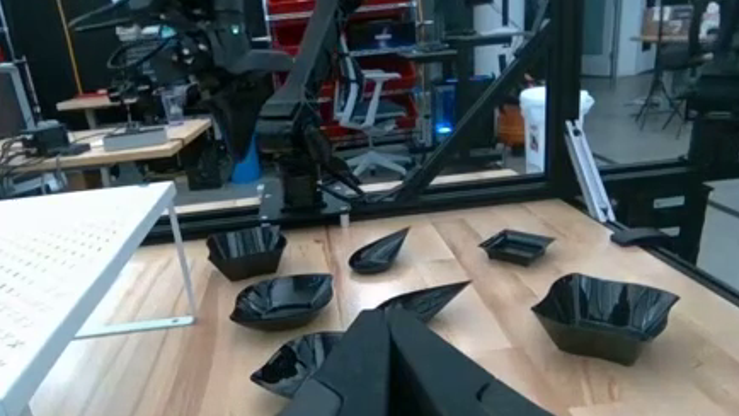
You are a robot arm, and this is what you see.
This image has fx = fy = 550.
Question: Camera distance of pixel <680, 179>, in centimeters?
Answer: From the lens, pixel <680, 179> is about 77.9 cm away.

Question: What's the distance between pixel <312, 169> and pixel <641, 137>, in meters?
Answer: The segment joining pixel <312, 169> and pixel <641, 137> has a length of 3.285 m.

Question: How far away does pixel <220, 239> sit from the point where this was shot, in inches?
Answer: In camera coordinates, pixel <220, 239> has a depth of 24.3 in.

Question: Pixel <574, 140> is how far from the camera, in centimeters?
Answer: Pixel <574, 140> is at a depth of 74.3 cm.

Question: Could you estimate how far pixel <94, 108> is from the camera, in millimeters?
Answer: The distance between the lens and pixel <94, 108> is 3394 mm.

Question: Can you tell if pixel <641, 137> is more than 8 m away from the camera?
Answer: No.

